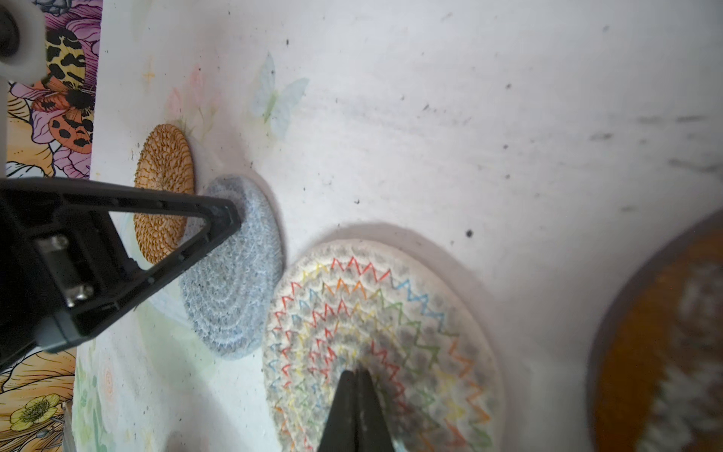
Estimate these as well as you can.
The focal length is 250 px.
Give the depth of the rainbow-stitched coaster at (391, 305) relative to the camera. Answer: The depth of the rainbow-stitched coaster at (391, 305) is 8.9 cm.
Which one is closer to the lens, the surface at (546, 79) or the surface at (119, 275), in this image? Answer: In the depth comparison of the surface at (546, 79) and the surface at (119, 275), the closer one is the surface at (546, 79).
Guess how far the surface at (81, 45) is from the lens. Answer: Measured from the camera, the surface at (81, 45) is 37.0 cm away.
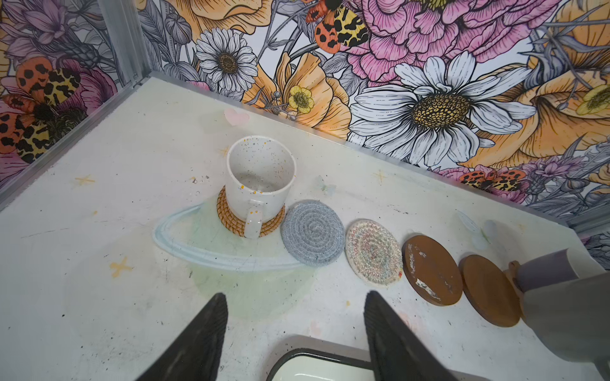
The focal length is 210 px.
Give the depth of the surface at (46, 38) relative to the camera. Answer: The depth of the surface at (46, 38) is 30.7 cm.
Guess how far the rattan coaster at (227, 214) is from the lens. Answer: Measured from the camera, the rattan coaster at (227, 214) is 32.2 cm away.
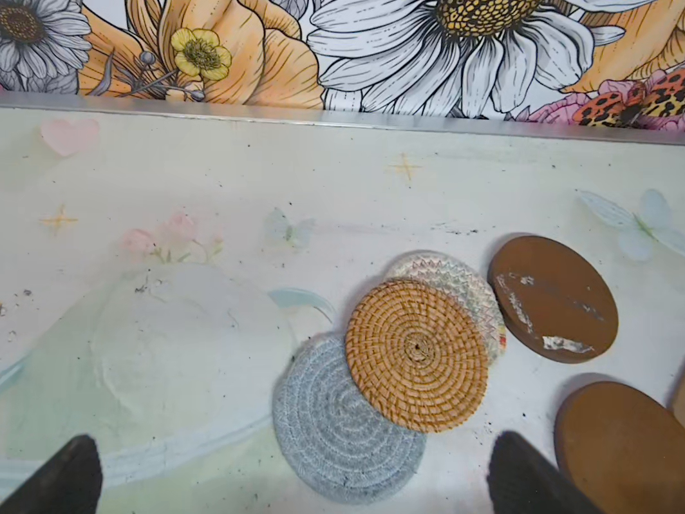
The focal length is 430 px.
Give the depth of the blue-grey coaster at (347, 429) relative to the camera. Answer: The depth of the blue-grey coaster at (347, 429) is 31.5 cm.
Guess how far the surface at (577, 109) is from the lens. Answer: Measured from the camera, the surface at (577, 109) is 56.0 cm away.
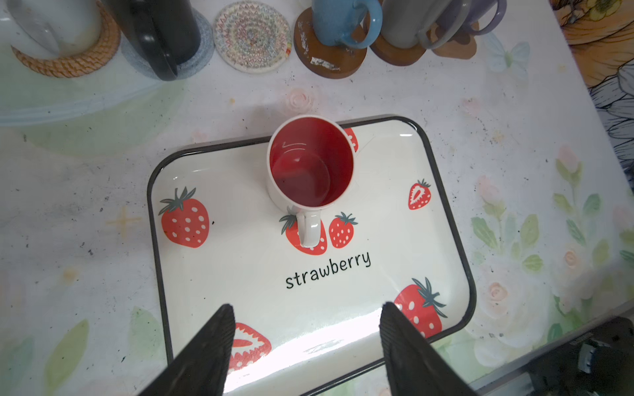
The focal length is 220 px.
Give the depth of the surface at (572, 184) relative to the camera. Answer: The depth of the surface at (572, 184) is 37.2 cm.
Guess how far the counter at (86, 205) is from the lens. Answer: Measured from the camera, the counter at (86, 205) is 23.6 cm away.
